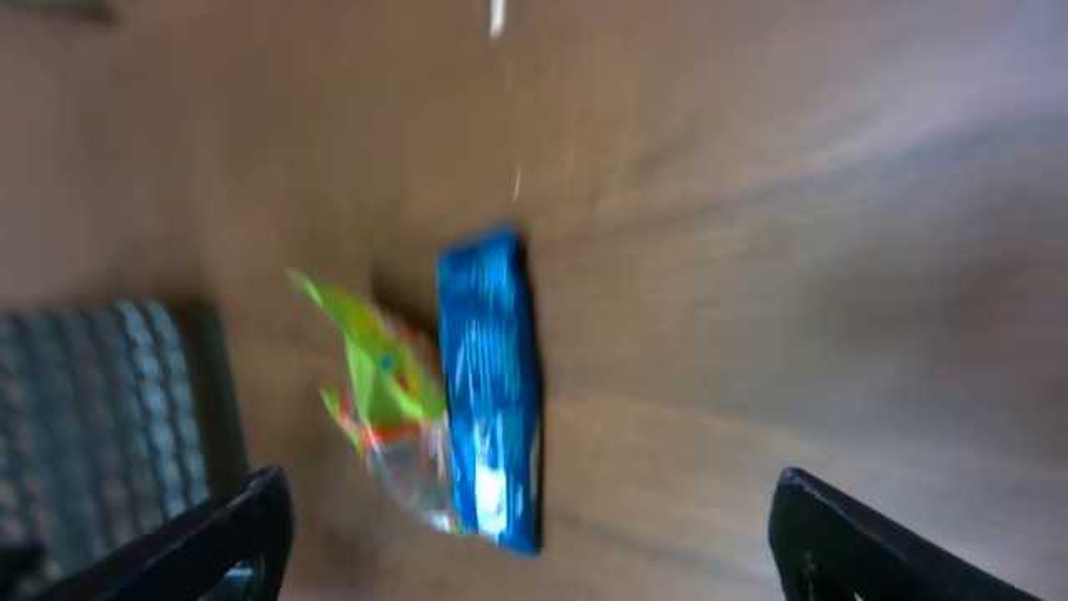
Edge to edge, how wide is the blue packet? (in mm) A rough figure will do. 48 mm
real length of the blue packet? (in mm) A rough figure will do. 176 mm
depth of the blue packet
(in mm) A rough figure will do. 288 mm
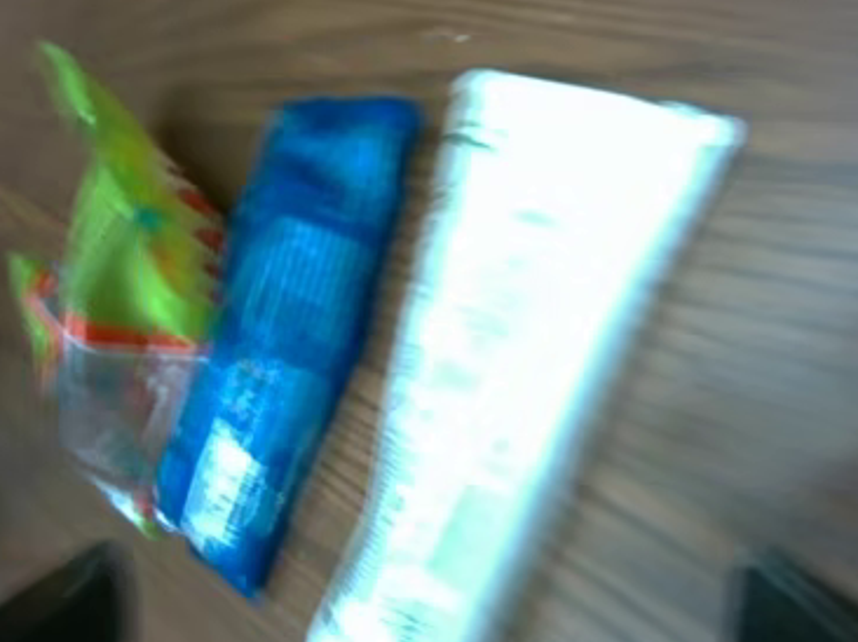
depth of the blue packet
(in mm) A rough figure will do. 249 mm
